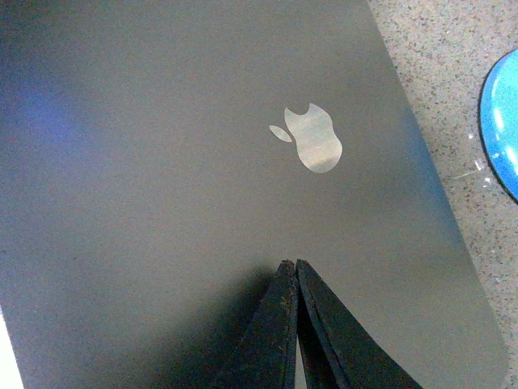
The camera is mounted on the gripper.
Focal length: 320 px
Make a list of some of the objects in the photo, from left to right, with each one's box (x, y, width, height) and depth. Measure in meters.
- gray laptop: [0, 0, 507, 389]; 0.091 m
- blue plastic lid: [479, 50, 39, 151]; 0.219 m

